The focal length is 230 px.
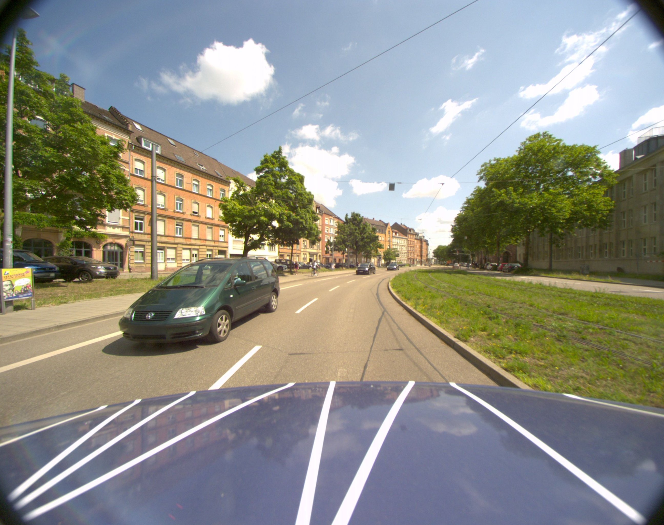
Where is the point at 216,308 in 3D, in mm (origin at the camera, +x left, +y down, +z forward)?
(2305, 848, 4597)

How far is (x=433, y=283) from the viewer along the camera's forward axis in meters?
15.5

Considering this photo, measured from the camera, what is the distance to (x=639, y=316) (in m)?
6.37

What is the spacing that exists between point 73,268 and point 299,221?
15.4 meters

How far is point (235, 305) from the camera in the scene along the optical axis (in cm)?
523

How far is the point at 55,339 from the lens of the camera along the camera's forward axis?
17.7 feet

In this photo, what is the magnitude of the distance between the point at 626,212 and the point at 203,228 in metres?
54.6

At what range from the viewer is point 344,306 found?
8.78m

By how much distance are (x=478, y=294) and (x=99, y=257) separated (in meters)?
33.9

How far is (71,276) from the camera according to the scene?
1406 cm

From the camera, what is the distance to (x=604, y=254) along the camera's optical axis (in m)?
31.5

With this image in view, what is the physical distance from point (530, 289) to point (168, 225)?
37.3 metres

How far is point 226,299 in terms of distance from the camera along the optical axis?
4.91m

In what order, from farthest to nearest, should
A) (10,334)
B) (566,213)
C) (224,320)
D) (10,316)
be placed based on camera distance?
(566,213)
(10,316)
(10,334)
(224,320)

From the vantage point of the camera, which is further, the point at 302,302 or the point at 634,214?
the point at 634,214

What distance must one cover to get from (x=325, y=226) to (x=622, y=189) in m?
56.7

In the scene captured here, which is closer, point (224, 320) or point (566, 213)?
point (224, 320)

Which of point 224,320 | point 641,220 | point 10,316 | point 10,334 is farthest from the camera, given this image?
point 641,220

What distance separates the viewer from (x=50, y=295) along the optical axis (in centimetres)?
990

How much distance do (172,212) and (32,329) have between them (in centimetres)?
3012

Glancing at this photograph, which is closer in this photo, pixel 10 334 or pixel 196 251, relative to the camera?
pixel 10 334

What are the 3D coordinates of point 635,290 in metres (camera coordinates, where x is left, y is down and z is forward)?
(-16.27, 1.35, 12.54)

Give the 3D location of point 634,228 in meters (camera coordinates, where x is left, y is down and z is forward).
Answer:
(-33.49, -4.11, 25.93)
